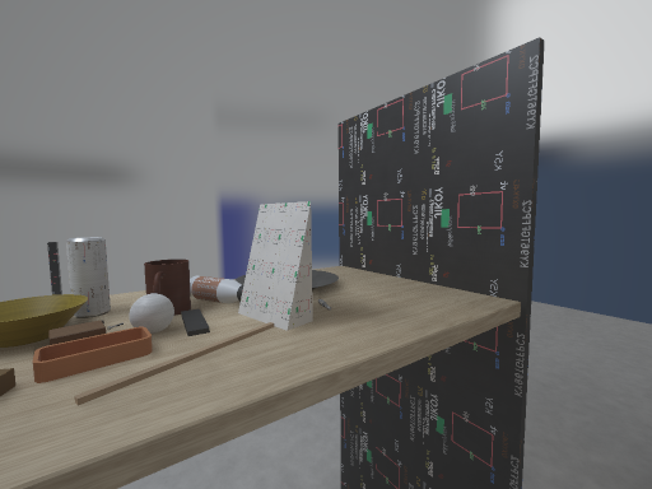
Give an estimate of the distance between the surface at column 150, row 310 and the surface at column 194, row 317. 7.9 centimetres.
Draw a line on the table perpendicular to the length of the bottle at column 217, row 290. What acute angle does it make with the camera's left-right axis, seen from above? 64°.
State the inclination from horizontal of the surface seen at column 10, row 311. 49°.
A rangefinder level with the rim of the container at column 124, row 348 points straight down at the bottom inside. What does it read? 1.7 centimetres.
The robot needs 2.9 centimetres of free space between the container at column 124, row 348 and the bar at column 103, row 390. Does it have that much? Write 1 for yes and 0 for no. 1
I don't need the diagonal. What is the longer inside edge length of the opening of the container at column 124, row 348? 10.0 centimetres.
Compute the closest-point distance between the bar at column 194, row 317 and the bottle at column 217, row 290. 4.7 centimetres.
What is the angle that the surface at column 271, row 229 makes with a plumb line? 16°.
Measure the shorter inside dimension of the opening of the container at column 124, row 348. 4.6 centimetres.
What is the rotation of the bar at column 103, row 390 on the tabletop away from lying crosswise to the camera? 53°.
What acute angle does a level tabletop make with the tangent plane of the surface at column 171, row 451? 90°.
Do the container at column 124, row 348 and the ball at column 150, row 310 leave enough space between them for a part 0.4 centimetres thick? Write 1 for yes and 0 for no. 1
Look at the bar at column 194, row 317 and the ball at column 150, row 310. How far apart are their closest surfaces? 1.8 centimetres.
